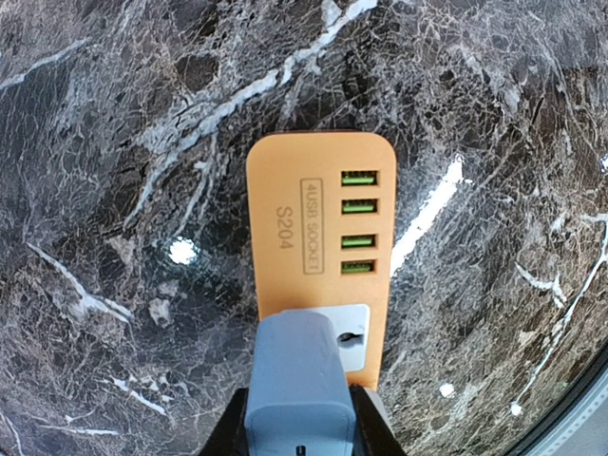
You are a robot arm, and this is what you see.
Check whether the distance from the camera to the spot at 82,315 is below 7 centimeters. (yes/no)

no

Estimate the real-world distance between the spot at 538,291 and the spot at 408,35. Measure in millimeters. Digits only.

165

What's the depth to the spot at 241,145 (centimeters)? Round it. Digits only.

13

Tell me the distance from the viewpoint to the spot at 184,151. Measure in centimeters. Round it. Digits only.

13

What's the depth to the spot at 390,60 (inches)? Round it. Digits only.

5

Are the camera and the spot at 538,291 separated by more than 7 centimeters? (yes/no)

yes

